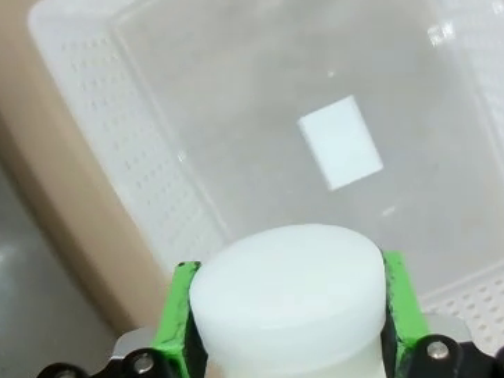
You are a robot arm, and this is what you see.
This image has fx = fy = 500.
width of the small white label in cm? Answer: I'd put it at 3.7 centimeters.
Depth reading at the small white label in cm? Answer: The small white label sits about 30.6 centimeters away.
